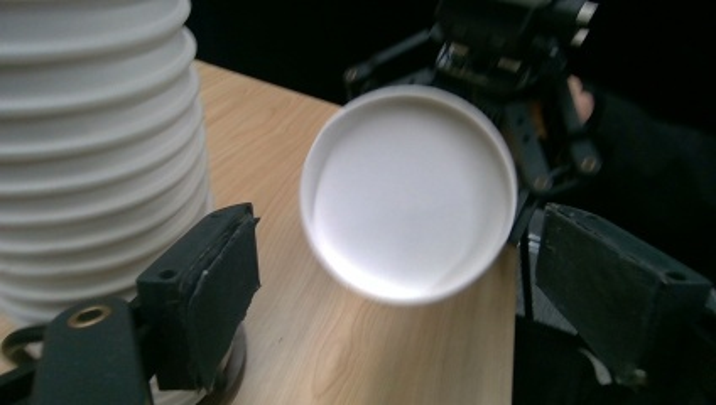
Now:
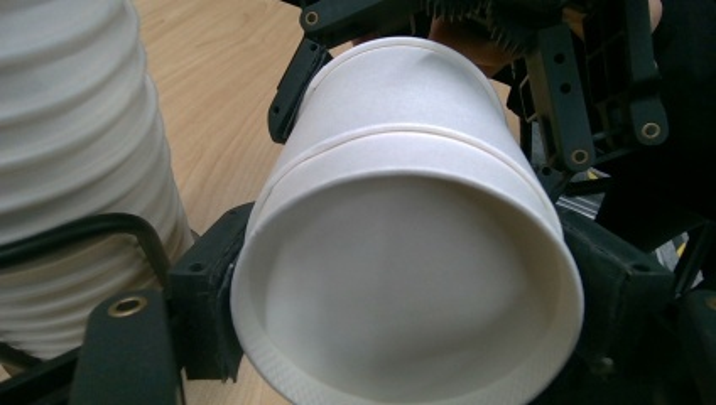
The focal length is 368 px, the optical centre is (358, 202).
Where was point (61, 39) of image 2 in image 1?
[170, 182]
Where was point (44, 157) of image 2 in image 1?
[148, 253]
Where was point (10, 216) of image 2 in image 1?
[120, 292]
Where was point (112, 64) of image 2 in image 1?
[192, 190]
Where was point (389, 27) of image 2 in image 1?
hidden
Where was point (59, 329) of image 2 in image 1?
hidden
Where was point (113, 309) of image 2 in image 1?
on the gripper
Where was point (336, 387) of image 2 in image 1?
out of view
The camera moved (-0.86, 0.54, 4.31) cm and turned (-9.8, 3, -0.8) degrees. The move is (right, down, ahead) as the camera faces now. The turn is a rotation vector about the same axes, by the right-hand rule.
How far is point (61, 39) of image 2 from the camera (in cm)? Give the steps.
In image 1: (170, 182)
Lens distortion: small
With the camera's turn undone = (170, 182) rotated by (9.8, -3, 0.8) degrees = (141, 113)
Disparity in x = 141 - 61 = 80 px
Pixels from centre = 141 - 358 = -217 px
Depth = (focal length * move right - pixels from centre * move ahead) / disparity = (368 * (-0.86) - (-217) * 4.31) / 80 = (-316.48 - (-935.27)) / 80 = 618.79 / 80 = 7.7 cm
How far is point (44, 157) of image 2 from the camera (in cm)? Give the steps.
In image 1: (148, 253)
Lens distortion: small
With the camera's turn undone = (148, 253) rotated by (9.8, -3, 0.8) degrees = (123, 187)
Disparity in x = 123 - 44 = 79 px
Pixels from centre = 123 - 358 = -235 px
Depth = (focal length * move right - pixels from centre * move ahead) / disparity = (368 * (-0.86) - (-235) * 4.31) / 79 = (-316.48 - (-1012.85)) / 79 = 696.37 / 79 = 8.8 cm
